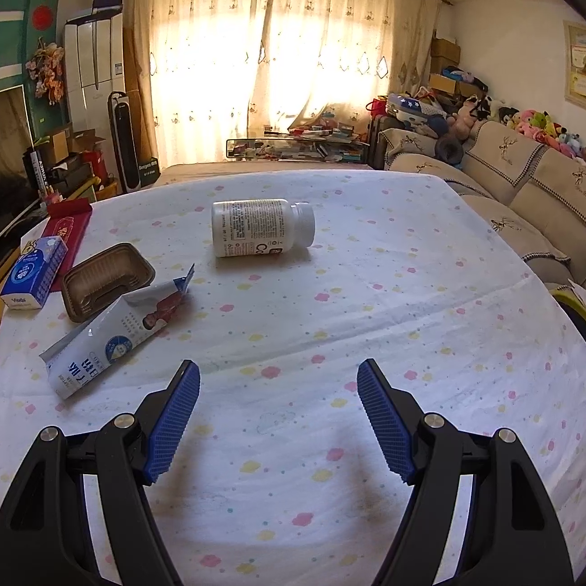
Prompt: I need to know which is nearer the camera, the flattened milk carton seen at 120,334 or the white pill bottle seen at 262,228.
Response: The flattened milk carton, it seems.

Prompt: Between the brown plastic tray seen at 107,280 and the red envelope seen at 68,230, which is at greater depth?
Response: the red envelope

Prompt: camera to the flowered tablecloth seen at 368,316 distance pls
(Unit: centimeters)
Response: Its depth is about 19.1 centimeters.

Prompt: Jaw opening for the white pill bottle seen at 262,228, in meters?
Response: 0.045 meters wide.

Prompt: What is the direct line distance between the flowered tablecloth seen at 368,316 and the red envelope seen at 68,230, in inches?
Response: Just about 12.4 inches.

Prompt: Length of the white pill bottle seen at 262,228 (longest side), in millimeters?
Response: Roughly 83 millimeters.

